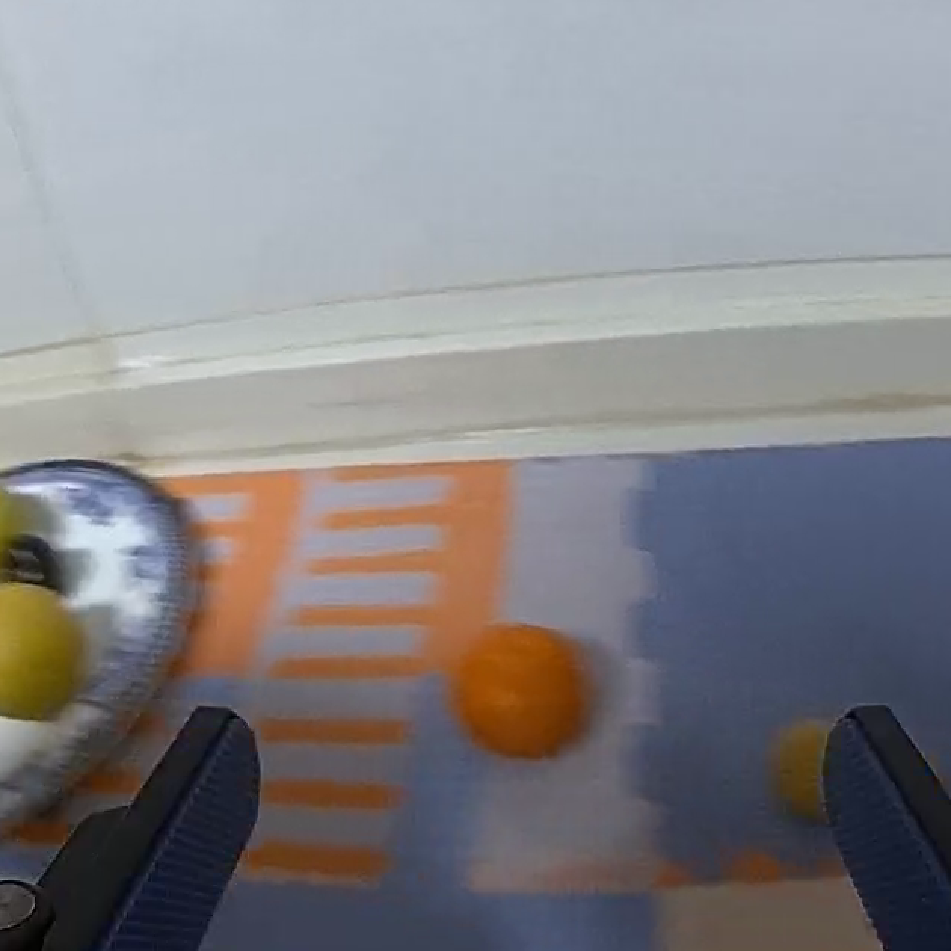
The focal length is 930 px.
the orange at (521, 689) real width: 0.041 metres
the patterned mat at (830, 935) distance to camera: 0.209 metres
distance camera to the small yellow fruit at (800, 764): 0.232 metres
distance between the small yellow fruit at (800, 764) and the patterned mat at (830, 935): 0.047 metres
